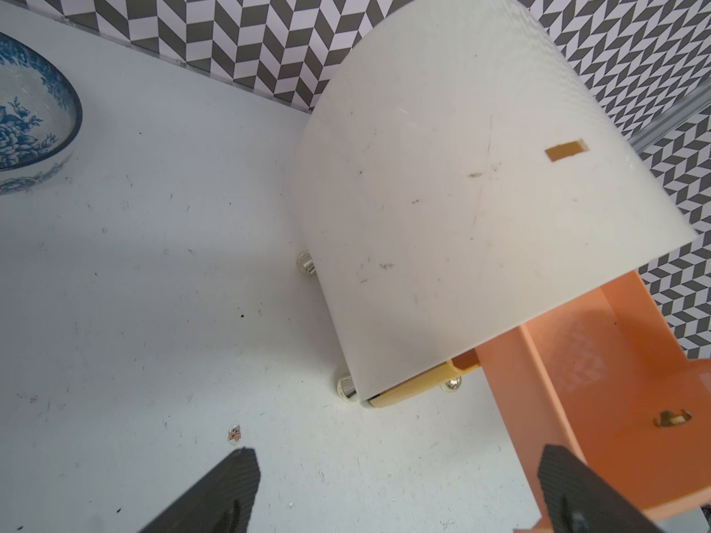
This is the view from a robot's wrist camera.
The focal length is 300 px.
The spot at (x=527, y=275) sits 12.1 cm from the camera.
From the lens, the spot at (x=334, y=235) is about 19.6 cm away.
The spot at (x=431, y=293) has a depth from the camera of 14.3 cm.
Seen from the camera, the spot at (x=429, y=232) lies at a depth of 14.4 cm.
